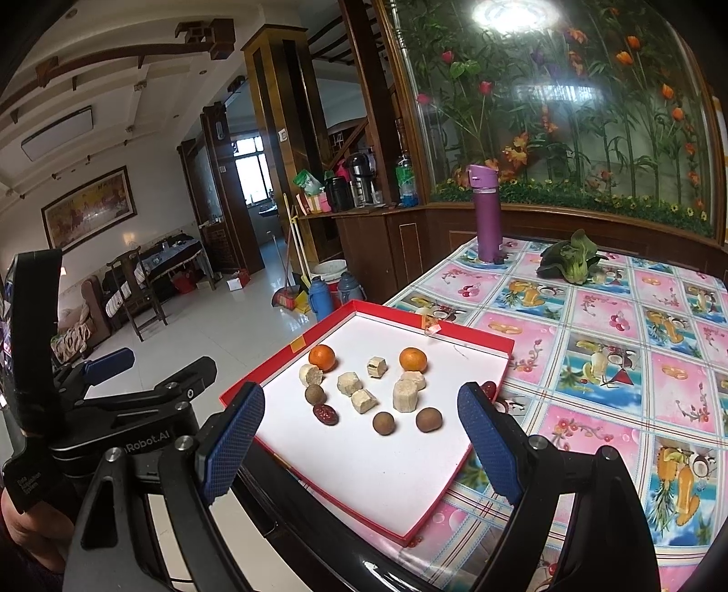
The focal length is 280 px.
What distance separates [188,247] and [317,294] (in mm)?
2417

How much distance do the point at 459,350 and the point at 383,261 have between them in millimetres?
1390

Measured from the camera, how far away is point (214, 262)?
12.869ft

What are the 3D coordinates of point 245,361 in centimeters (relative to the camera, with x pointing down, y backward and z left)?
(35.6, -174.5, 76.6)

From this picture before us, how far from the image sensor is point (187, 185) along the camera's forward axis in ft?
12.662

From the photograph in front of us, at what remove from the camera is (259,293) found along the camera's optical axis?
9.276 ft

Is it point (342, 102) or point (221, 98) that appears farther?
point (342, 102)

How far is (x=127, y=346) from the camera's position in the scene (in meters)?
2.339

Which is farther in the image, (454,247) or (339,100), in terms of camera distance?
(339,100)

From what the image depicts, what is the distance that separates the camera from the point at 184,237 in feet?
12.040

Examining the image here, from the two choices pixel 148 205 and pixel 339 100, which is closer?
pixel 148 205

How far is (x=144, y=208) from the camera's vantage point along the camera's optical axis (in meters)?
3.402

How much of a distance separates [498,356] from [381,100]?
1.698m

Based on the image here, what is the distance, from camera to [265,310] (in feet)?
7.881

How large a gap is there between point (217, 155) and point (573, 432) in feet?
12.824

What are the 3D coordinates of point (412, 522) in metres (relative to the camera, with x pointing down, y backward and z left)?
(0.166, -0.168, -0.040)

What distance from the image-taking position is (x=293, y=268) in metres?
2.412
